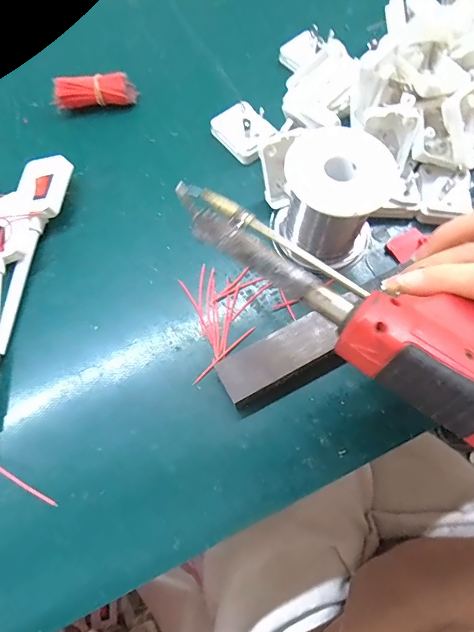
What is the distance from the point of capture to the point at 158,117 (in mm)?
359

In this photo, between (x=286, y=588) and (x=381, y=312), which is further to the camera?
(x=286, y=588)

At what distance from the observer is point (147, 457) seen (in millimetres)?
250

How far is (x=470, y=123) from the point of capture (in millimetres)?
302

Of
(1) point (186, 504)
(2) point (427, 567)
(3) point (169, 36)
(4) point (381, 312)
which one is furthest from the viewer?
(3) point (169, 36)

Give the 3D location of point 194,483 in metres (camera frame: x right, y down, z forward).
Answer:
(-0.025, 0.098, 0.244)

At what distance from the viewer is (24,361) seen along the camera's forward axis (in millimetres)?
276

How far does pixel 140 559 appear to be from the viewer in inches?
9.09

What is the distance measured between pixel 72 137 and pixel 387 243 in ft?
0.889

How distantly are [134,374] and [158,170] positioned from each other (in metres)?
0.168

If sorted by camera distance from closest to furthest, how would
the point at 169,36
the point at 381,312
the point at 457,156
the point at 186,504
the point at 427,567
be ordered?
the point at 381,312
the point at 186,504
the point at 457,156
the point at 427,567
the point at 169,36

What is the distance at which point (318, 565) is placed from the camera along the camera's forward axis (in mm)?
360

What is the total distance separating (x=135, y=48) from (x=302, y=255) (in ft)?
1.030

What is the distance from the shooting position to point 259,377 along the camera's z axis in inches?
9.91

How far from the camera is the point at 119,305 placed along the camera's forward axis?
0.291 m

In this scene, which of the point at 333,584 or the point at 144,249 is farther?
the point at 333,584

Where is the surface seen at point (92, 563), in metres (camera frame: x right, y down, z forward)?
(-0.080, 0.138, 0.232)

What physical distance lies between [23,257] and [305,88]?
24.6 cm

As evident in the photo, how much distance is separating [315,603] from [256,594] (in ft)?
0.172

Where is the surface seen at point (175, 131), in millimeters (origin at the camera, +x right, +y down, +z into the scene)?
(-52, -156, 352)

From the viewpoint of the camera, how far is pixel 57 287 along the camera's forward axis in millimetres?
295

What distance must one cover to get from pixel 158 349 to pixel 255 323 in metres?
0.067

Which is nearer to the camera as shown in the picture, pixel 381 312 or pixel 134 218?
pixel 381 312
